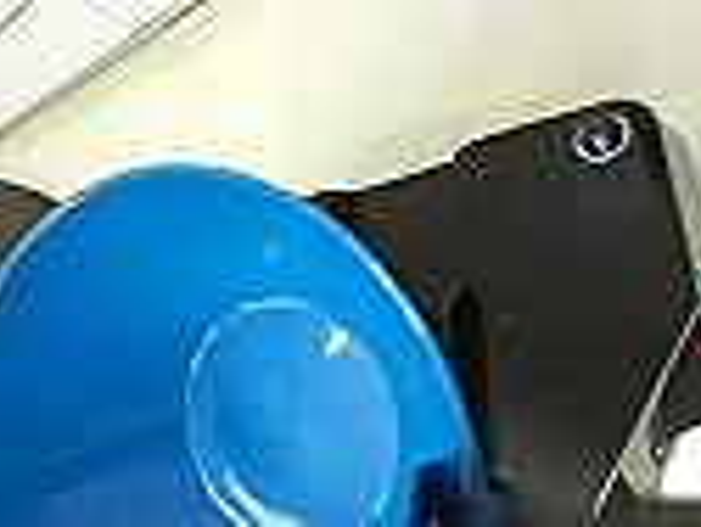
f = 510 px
So how far away from us is the spot at (625, 187) in this picture?
a: 0.495 metres
b: 0.184 metres
c: 0.811 metres
d: 0.302 metres
a
What's the distance to the spot at (389, 243) from the camera position?
a: 0.692 metres
b: 1.259 metres
a
From this vantage point, how far off is the spot at (215, 131)?
a: 2.722 metres
b: 1.391 metres
b
